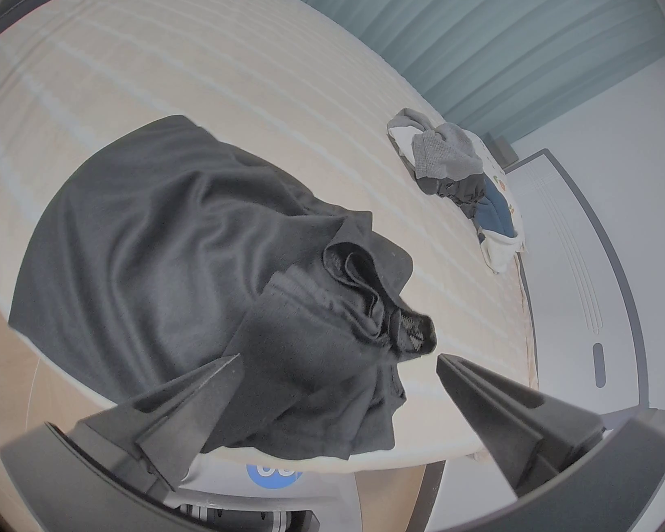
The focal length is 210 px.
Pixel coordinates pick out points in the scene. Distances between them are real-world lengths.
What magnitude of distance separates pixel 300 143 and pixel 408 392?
1.041ft

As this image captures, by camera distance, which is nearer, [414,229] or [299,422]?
[299,422]

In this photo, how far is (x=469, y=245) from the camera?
0.447 metres

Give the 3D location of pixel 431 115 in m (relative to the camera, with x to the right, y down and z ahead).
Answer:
(0.442, -0.672, 0.757)

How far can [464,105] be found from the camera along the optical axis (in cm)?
106.7

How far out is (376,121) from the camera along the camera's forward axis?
37.5 cm

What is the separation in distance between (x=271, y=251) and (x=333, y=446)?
159 millimetres

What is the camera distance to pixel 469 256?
1.398 ft

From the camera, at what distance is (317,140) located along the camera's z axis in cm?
24.9

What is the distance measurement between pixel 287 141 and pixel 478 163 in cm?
40.1

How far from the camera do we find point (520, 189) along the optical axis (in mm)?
906

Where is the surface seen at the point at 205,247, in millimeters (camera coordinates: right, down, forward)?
(-81, -11, 123)

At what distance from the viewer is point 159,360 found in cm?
9.8

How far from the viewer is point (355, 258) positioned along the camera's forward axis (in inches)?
7.07

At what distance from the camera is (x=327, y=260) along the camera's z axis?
17.2cm

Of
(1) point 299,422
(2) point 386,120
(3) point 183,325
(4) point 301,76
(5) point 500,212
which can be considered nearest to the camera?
(3) point 183,325

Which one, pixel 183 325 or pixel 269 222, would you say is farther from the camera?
pixel 269 222

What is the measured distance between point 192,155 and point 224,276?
105 mm

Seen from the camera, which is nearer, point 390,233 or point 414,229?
point 390,233

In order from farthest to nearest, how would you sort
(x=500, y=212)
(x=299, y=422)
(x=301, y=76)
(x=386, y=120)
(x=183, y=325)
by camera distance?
(x=500, y=212) → (x=386, y=120) → (x=301, y=76) → (x=299, y=422) → (x=183, y=325)

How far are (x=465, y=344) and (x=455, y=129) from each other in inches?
17.22

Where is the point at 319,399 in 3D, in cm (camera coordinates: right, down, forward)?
(-1.0, 10.1, 14.4)

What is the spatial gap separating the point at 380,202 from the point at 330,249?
0.151m
